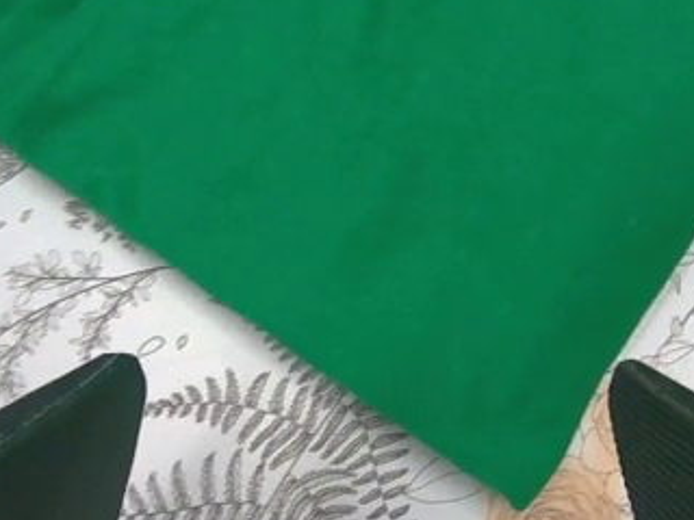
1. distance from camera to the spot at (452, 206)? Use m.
About 0.239 m from the camera.
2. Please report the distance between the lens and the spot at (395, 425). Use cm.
That's 24.8 cm.
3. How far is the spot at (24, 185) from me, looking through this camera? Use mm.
That's 254 mm.
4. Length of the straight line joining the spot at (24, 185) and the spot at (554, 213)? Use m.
Somewhere around 0.154 m.
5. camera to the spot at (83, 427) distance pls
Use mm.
I'd estimate 126 mm.
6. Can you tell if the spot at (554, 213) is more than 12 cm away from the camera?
Yes
